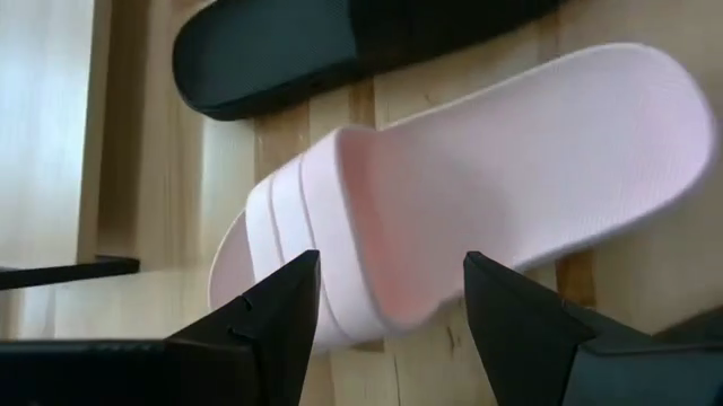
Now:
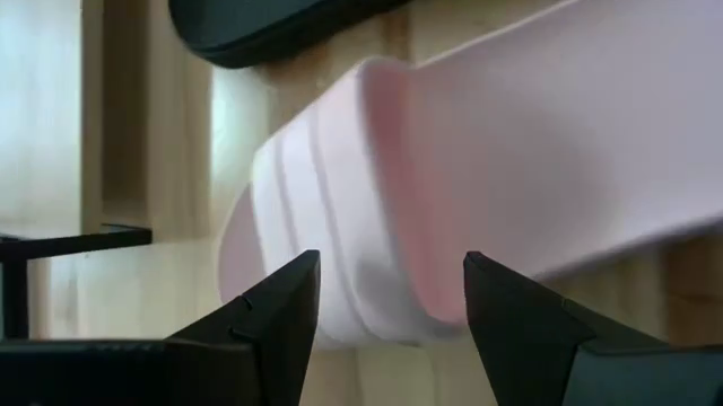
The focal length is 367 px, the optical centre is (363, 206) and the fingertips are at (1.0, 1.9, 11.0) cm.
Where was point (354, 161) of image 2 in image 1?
[332, 201]
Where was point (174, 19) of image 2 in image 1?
[176, 81]
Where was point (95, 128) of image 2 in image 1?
[97, 169]
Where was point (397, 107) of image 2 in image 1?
[363, 159]
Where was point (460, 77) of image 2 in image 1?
[412, 137]
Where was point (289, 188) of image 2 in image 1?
[278, 220]
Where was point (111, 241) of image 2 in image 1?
[100, 271]
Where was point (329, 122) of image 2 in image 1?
[312, 167]
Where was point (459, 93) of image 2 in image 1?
[411, 149]
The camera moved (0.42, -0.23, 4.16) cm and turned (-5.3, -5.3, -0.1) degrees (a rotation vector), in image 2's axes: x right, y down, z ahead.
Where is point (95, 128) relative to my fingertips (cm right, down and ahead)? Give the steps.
Same point in image 1: (97, 169)
Lens distortion: small
With the camera's turn undone = (97, 169) rotated by (5.3, 5.3, 0.1) degrees = (143, 137)
Shift in x = 143 - 95 = 48 px
Pixels from centre = 143 - 363 = -220 px
Depth = (focal length * move right - pixels from centre * move ahead) / shift = (367 * 0.42 - (-220) * 4.16) / 48 = (154.14 - (-915.2)) / 48 = 1069.34 / 48 = 22.3 cm
Right of the camera ≈ -16.5 cm
Down from the camera ≈ -4.8 cm
From the fingertips = (right, down, depth) - fingertips = (-16.5, -4.8, 22.3) - (1.0, 1.9, 11.0) = (-17.5, -6.7, 11.3) cm
Is that point where the fingertips would close? no
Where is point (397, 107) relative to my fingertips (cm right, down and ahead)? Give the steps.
Same point in image 1: (363, 159)
Lens distortion: small
With the camera's turn undone = (363, 159) rotated by (5.3, 5.3, 0.1) degrees = (397, 124)
Shift in y = 124 - 107 = 17 px
Pixels from centre = 124 - 206 = -82 px
Depth = (focal length * move down - pixels from centre * move ahead) / shift = (367 * (-0.23) - (-82) * 4.16) / 17 = (-84.41 - (-341.12)) / 17 = 256.71 / 17 = 15.1 cm
Right of the camera = (x - centre x) * depth / focal length = (397 - 363) * 15.1 / 367 = 1.4 cm
Down from the camera = (y - centre y) * depth / focal length = (107 - 206) * 15.1 / 367 = -4.1 cm
From the fingertips = (right, down, depth) - fingertips = (1.4, -4.1, 15.1) - (1.0, 1.9, 11.0) = (0.4, -6.0, 4.1) cm
Is that point where the fingertips would close? no
